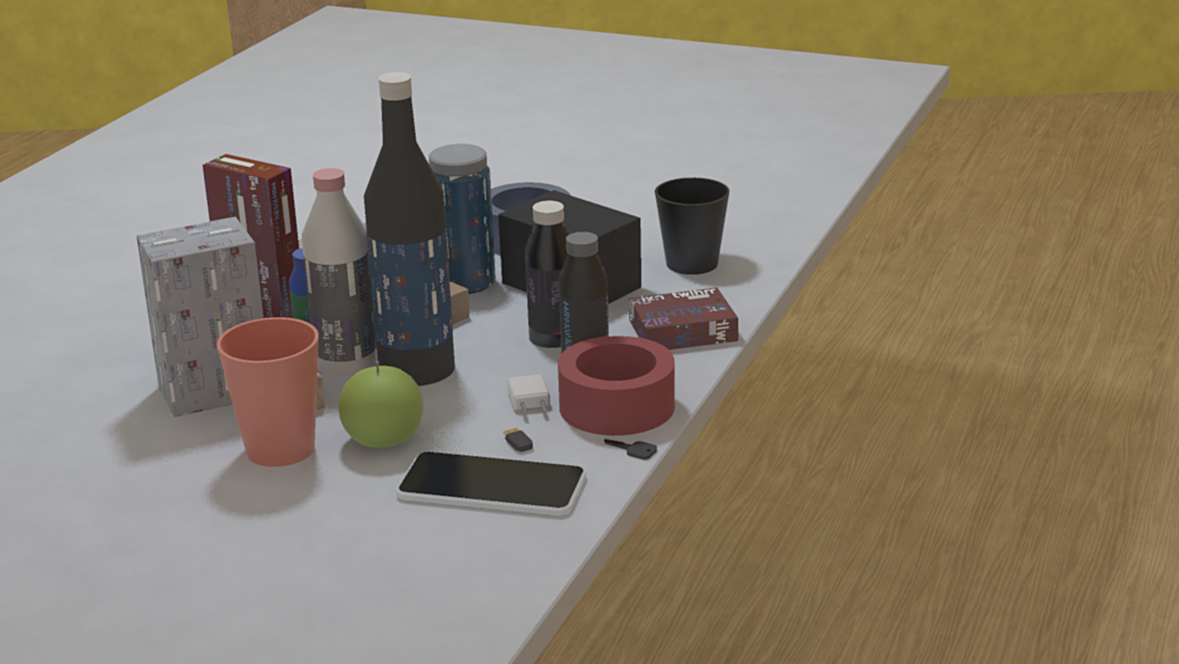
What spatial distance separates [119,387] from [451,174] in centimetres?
40.0

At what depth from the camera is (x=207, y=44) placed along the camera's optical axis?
14.730ft

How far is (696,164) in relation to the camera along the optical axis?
7.494ft

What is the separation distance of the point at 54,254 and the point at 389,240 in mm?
568

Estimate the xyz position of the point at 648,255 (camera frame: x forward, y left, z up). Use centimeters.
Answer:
(203.7, -6.5, 8.5)

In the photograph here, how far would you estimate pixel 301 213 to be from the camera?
217.3cm

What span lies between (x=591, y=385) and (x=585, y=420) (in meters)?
0.036

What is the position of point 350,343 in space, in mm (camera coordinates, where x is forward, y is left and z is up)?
(1782, 234, -11)

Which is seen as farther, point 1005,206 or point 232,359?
point 1005,206

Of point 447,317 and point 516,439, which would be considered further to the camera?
point 447,317

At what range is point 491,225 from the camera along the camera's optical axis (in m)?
1.940

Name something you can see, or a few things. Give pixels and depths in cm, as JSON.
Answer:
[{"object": "charger", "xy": [529, 393], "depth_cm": 171.7}, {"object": "box", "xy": [685, 318], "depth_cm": 182.8}]

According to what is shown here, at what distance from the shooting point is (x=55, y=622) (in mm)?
1431

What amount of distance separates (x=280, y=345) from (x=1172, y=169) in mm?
2978

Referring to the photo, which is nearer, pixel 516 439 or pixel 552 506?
pixel 552 506

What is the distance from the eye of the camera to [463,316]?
1.899m

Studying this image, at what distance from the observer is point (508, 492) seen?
157.3cm

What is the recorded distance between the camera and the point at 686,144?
2.350 metres
